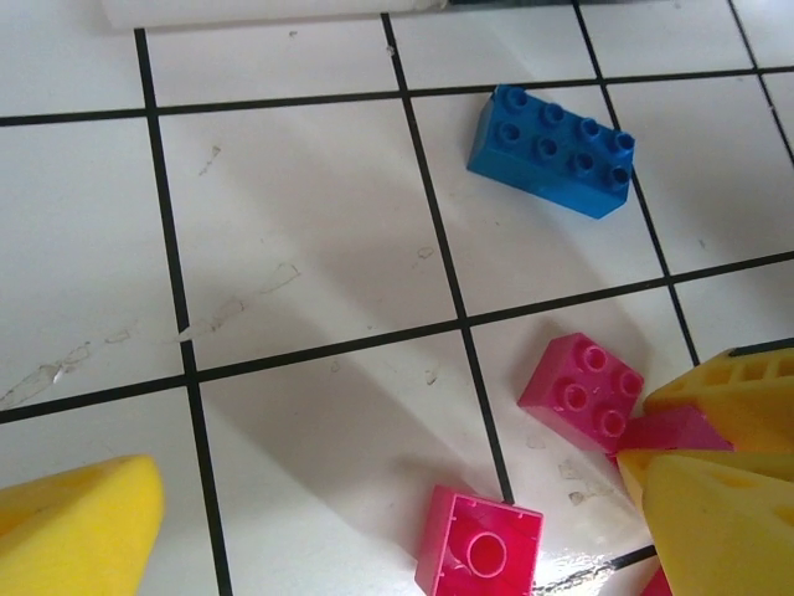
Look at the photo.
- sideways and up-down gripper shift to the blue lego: right 5.3cm, up 4.1cm
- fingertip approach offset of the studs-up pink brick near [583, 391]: 6.9cm
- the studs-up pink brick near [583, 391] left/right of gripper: right
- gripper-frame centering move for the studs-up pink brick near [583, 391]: right 6.4cm, down 3.1cm
